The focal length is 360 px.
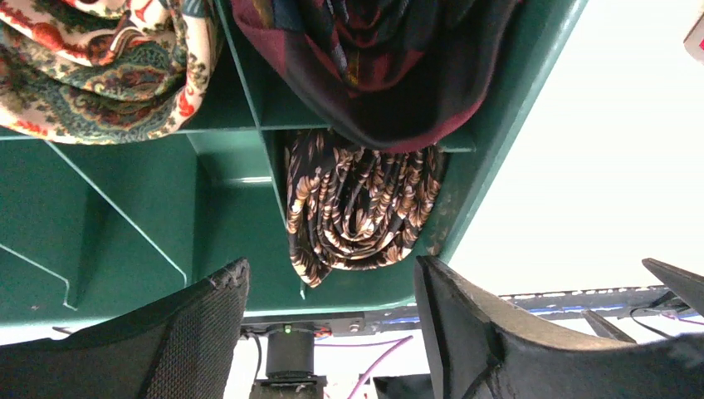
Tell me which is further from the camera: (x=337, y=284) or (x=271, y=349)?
(x=271, y=349)

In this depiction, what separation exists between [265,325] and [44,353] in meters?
0.44

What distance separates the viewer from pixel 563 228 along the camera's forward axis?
0.31 m

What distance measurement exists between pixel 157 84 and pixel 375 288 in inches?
5.35

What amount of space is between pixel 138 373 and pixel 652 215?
1.232ft

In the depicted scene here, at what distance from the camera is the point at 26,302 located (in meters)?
0.17

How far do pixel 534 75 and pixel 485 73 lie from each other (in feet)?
0.04

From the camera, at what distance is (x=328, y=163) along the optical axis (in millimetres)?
130

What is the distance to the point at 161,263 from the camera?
0.19 meters

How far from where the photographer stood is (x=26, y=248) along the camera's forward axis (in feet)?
0.49

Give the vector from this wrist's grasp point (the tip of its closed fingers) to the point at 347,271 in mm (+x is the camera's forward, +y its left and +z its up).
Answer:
(41, -3, -11)

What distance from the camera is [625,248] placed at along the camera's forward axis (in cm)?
36.4

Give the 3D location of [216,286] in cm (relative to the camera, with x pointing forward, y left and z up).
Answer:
(11.0, 4.3, -2.6)

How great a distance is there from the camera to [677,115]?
19.9 centimetres

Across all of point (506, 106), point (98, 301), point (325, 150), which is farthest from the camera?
point (98, 301)

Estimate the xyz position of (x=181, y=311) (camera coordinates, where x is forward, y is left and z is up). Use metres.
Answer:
(0.088, 0.044, -0.027)

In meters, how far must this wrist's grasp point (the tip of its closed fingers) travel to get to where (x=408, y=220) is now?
0.04

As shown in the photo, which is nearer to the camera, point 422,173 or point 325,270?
point 422,173

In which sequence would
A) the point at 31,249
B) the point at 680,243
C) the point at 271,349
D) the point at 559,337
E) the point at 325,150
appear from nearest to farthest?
the point at 559,337, the point at 325,150, the point at 31,249, the point at 680,243, the point at 271,349

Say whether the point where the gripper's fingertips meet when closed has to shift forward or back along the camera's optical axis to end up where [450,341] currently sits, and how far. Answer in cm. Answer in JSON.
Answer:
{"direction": "back", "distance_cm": 3.8}

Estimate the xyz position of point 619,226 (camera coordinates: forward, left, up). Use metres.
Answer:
(0.317, -0.235, -0.021)

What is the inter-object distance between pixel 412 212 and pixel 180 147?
4.89 inches

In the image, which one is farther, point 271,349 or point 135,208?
point 271,349

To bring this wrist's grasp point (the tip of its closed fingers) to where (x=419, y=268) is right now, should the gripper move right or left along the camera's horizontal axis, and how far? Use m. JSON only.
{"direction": "right", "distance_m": 0.033}

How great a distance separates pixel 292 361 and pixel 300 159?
1.231ft

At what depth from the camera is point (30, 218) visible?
0.15 meters

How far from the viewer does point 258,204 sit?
216mm
